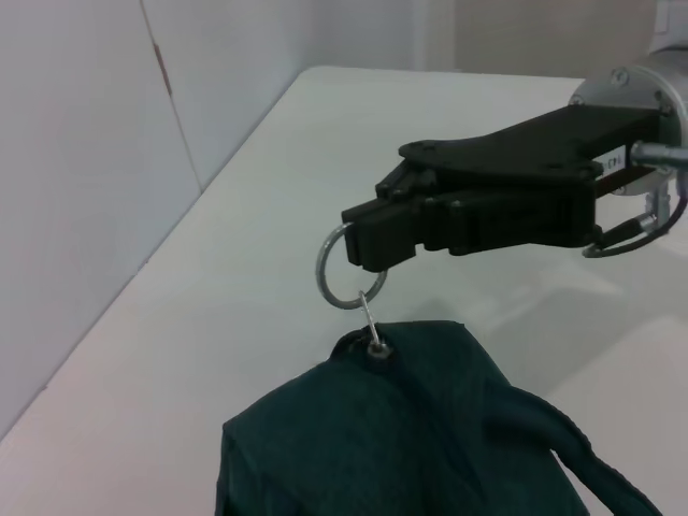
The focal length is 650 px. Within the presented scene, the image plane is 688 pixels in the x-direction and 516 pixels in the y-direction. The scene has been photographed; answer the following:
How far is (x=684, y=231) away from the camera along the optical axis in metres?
0.51

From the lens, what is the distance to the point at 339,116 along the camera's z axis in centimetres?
68.8

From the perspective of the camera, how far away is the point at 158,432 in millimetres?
423

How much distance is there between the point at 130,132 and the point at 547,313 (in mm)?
331

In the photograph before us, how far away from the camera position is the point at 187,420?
427mm

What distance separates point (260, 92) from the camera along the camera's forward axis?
677 mm

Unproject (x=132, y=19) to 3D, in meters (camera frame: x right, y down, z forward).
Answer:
(-0.145, -0.171, 0.468)

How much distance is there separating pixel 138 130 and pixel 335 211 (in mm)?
176

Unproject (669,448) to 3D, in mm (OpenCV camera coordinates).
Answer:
(189, 107, 377)

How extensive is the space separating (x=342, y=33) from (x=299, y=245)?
42.2cm

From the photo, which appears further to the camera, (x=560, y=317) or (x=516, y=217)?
(x=560, y=317)

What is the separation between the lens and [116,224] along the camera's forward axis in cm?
49.9

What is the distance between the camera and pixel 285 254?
53.8 cm

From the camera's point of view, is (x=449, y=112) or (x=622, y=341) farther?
(x=449, y=112)

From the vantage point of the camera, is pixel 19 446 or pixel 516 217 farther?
pixel 19 446

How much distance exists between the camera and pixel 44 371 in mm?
458

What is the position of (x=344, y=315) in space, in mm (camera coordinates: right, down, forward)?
(5, 40, 480)

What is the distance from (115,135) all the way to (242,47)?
0.649 feet

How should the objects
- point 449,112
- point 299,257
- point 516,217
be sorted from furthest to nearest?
point 449,112, point 299,257, point 516,217

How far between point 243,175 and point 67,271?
212mm

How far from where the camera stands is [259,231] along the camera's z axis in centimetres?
56.2

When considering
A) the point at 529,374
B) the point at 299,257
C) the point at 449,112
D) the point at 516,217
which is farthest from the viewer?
the point at 449,112

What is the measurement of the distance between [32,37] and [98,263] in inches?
6.57
